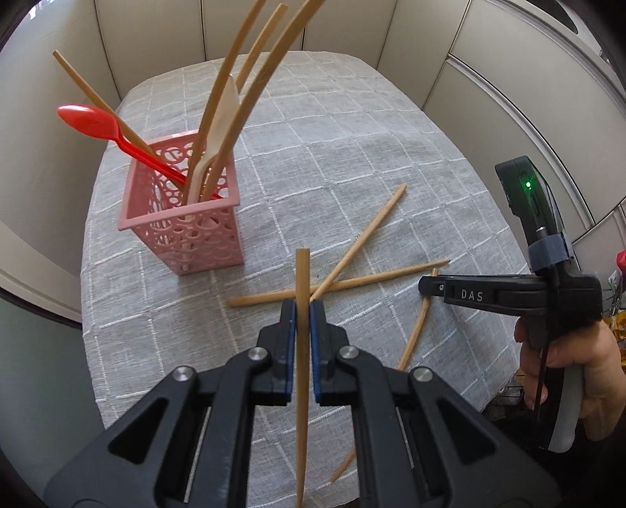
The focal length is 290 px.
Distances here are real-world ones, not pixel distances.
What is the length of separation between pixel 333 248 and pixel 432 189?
176 mm

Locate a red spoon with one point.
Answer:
(90,123)

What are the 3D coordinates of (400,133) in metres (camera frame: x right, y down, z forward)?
(0.155, -0.175, 0.325)

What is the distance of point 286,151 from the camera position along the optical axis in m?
0.281

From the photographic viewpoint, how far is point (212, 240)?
0.162 meters

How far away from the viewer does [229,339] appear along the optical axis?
0.597 ft

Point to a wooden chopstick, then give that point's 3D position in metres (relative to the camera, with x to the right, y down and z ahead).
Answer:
(302, 274), at (0.001, 0.013, 0.109)

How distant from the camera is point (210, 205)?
0.124m

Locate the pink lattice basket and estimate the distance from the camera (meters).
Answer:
[184, 231], 0.140 meters

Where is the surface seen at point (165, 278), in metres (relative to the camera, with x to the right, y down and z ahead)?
(-0.125, 0.030, 0.196)

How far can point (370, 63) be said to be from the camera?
871 millimetres

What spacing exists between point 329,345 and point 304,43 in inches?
42.34

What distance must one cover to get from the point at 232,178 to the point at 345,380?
11.9 centimetres

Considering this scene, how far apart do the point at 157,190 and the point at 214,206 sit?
0.087 m

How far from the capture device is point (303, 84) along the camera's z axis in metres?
0.373

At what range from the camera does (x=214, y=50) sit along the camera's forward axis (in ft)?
2.110

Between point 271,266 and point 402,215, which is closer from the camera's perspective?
point 271,266

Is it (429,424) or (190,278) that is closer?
(429,424)

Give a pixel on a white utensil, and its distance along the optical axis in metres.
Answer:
[223, 117], 0.126 metres

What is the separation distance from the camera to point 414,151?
1.027 feet

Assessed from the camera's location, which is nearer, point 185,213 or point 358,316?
point 185,213
